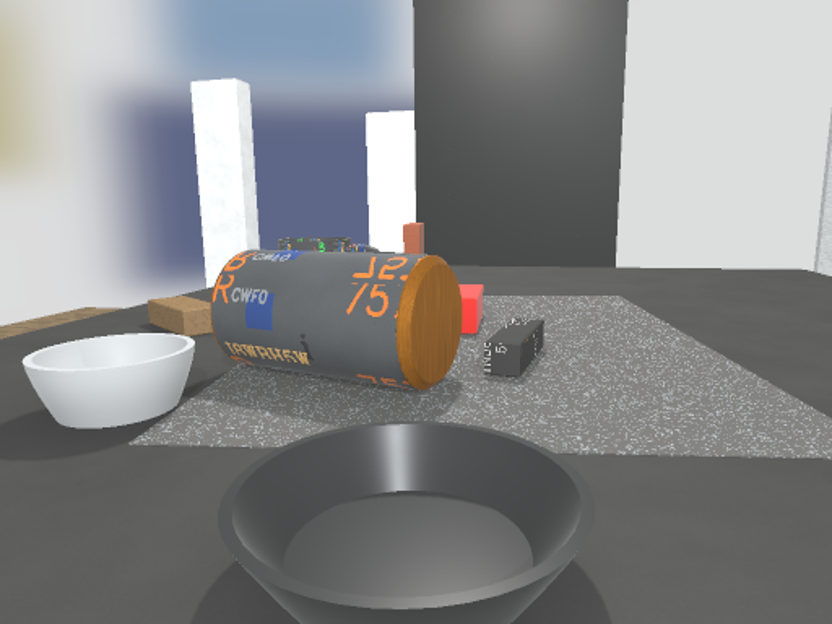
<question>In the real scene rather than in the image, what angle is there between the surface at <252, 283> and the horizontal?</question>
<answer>56 degrees</answer>
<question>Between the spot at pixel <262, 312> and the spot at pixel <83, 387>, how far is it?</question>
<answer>8.6 cm</answer>
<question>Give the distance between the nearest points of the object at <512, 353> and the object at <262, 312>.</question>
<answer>1.3 cm</answer>
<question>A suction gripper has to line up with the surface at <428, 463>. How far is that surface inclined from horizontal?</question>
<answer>58 degrees</answer>
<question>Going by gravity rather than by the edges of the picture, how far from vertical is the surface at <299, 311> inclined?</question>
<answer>12 degrees</answer>
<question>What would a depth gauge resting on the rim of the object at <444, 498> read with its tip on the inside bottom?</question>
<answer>1.8 cm</answer>
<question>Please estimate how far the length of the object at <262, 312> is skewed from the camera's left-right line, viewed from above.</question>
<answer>28 degrees</answer>
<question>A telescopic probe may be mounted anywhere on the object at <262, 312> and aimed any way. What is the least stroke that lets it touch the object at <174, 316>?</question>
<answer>8.8 cm</answer>
